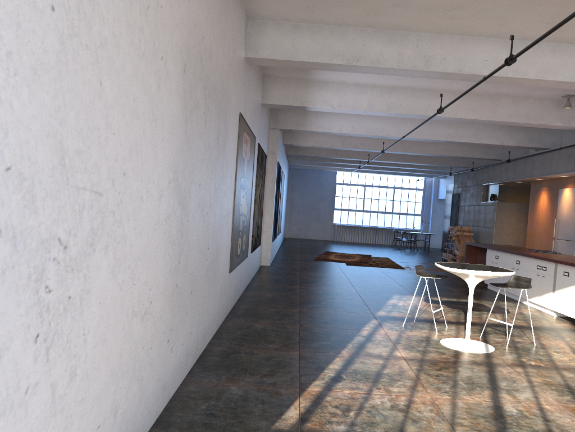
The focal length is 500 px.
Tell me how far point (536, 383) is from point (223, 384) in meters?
2.93

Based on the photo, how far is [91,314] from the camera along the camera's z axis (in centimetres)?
216

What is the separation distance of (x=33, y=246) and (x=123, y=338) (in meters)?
1.09

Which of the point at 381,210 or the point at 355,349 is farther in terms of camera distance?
the point at 381,210

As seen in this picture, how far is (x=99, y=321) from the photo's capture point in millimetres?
2251

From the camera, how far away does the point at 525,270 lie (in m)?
9.38

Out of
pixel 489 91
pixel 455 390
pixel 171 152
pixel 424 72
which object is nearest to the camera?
pixel 171 152

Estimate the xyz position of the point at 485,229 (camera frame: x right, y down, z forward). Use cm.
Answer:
(563, 7, 1578)

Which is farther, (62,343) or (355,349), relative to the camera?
(355,349)

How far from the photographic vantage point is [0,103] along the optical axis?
55.4 inches

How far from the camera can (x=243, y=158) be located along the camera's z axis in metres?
7.28

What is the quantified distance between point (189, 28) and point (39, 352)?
2.57 meters

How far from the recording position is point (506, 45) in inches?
264

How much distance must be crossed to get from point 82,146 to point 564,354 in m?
5.81

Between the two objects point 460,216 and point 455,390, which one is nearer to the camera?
point 455,390

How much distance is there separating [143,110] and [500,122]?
28.5 feet

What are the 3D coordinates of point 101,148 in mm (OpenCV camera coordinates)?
(-891, -335, 2136)

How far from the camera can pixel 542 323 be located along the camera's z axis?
25.0ft

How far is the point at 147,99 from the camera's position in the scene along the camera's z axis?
2706 mm

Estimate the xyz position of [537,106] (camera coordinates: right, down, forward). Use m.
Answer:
(4.45, -2.35, 9.67)

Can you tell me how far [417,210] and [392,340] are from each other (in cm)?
2056

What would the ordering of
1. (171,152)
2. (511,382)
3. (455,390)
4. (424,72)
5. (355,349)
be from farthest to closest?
(424,72), (355,349), (511,382), (455,390), (171,152)

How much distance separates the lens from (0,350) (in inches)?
58.7
